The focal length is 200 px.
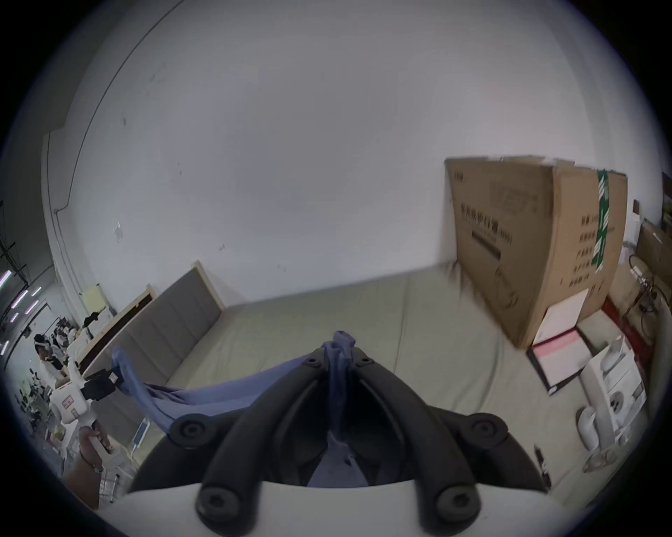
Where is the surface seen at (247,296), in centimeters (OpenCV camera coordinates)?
(-57.2, 18.4, 120.5)

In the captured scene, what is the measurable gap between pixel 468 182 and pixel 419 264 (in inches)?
19.02

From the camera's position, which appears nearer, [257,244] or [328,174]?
[328,174]

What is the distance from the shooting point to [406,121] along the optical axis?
2.154 feet

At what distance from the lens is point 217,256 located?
3.586 feet

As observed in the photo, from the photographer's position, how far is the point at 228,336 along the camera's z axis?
36.28 inches

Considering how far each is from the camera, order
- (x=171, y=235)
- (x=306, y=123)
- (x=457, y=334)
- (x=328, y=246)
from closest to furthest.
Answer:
(x=457, y=334)
(x=306, y=123)
(x=328, y=246)
(x=171, y=235)

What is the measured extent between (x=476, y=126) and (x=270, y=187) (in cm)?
102.5

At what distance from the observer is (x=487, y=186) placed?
1.512 ft

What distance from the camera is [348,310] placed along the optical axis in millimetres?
839

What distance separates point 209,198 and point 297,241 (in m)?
0.579

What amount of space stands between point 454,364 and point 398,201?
689mm

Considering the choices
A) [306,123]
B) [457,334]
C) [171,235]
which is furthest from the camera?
[171,235]

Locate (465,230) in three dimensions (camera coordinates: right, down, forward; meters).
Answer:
(0.556, -0.163, 0.728)

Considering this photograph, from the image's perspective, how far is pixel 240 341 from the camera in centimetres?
85.5

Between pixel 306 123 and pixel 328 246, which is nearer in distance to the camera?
pixel 306 123

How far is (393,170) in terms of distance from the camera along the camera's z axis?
2.531 feet

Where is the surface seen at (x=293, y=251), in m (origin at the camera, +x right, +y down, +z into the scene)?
(-0.222, -0.090, 1.014)

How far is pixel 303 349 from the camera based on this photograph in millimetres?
704

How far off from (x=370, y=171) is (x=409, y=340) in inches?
27.17

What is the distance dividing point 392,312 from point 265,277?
0.746 metres

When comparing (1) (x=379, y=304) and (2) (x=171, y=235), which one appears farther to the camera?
(2) (x=171, y=235)

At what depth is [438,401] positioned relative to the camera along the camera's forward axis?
384 millimetres
